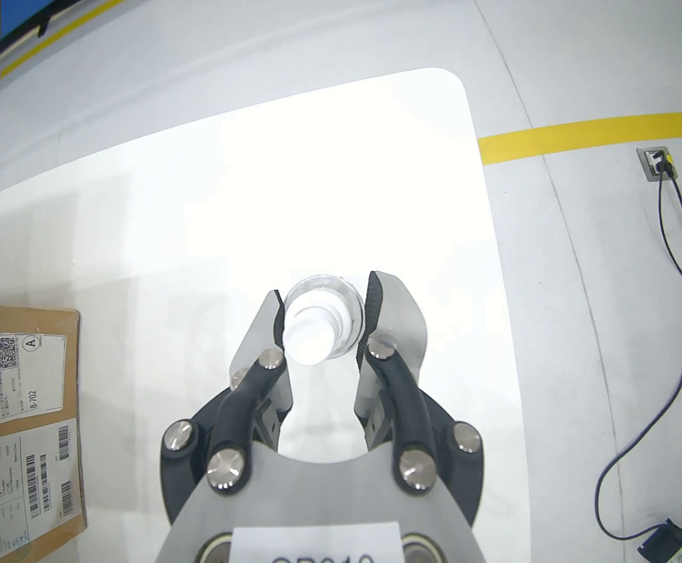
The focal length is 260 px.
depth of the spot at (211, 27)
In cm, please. 112.9 cm
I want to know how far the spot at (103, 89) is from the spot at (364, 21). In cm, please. 133.0 cm
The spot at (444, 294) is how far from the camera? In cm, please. 20.2 cm
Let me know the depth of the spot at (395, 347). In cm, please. 9.1 cm
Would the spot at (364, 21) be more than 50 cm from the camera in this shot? yep
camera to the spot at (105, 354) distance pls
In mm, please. 252 mm
